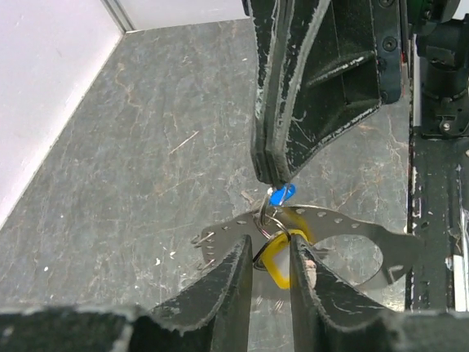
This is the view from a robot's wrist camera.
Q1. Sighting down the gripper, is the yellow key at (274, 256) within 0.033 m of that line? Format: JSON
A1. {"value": true}

